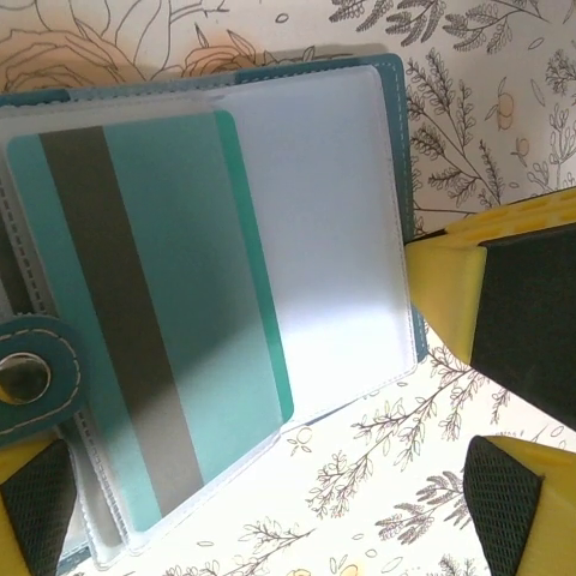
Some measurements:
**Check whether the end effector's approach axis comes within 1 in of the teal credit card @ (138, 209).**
No.

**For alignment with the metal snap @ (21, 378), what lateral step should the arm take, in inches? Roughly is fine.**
left: 2

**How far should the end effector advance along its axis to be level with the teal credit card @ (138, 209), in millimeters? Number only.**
24

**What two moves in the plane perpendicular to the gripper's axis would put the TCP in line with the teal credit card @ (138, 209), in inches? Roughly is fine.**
left: 1 / up: 2

